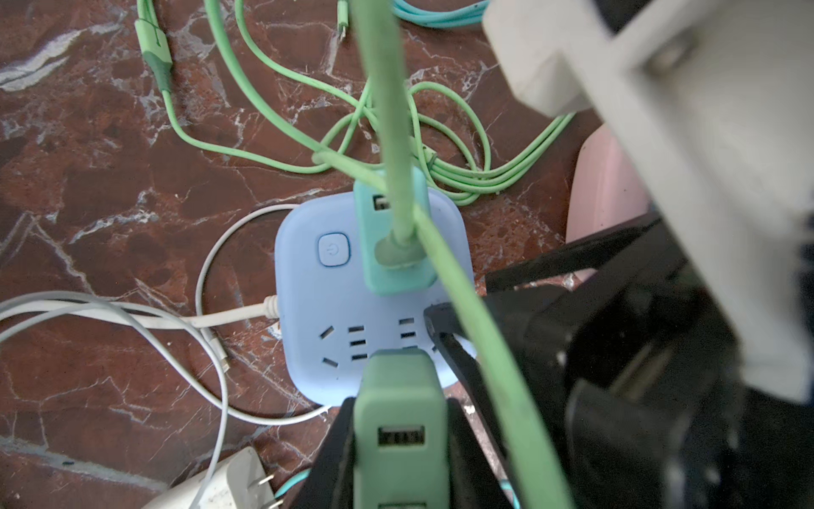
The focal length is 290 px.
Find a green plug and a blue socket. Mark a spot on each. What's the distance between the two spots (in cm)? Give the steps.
Green plug: pixel (399, 423), depth: about 7.6 cm
Blue socket: pixel (352, 335), depth: about 14.0 cm
Difference in the image plane: about 2.5 cm
Depth difference = 14.0 - 7.6 = 6.4 cm
Straight-line distance = sqrt(difference in the image plane^2 + depth difference^2) = sqrt(2.5^2 + 6.4^2) = 6.9 cm
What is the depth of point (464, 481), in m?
0.064
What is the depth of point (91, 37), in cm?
18.6
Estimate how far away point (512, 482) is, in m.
0.066
